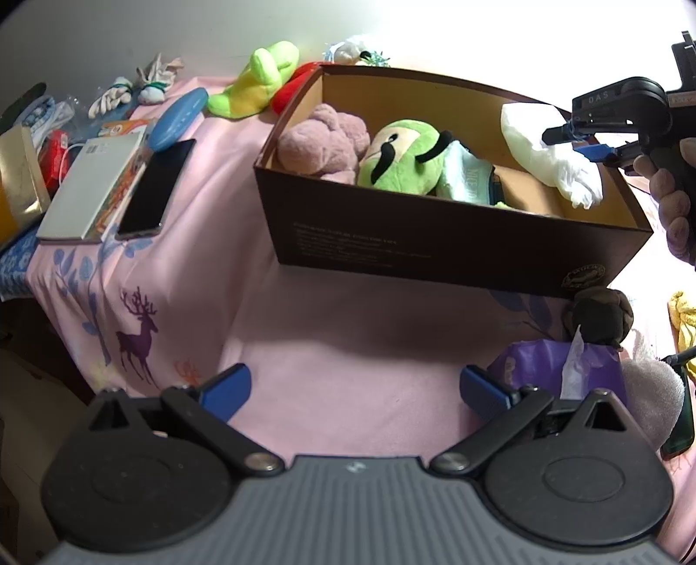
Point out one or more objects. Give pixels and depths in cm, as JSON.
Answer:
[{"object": "green plush", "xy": [404, 158], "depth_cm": 27.1}, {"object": "brown box", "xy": [456, 243], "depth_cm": 22.4}]

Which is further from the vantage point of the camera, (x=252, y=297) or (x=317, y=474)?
(x=252, y=297)

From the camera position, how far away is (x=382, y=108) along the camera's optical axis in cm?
34.3

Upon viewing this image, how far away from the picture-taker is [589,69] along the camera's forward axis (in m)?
0.407

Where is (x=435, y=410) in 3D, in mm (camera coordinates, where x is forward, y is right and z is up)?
(225, 57, -91)

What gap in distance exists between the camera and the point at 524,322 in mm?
266

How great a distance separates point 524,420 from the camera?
72mm

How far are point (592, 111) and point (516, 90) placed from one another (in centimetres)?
43.8

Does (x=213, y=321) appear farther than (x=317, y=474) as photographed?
Yes

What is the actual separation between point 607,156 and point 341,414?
33.1 centimetres

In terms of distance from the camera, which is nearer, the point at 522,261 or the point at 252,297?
the point at 522,261

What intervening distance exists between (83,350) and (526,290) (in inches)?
21.21

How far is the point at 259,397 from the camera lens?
22.7 centimetres

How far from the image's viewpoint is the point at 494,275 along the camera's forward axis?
257 millimetres

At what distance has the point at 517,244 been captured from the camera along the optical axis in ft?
0.705

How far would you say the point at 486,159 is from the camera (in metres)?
0.383

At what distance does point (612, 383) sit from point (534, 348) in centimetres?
7.2

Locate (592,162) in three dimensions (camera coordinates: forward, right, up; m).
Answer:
(0.240, 0.230, 0.124)
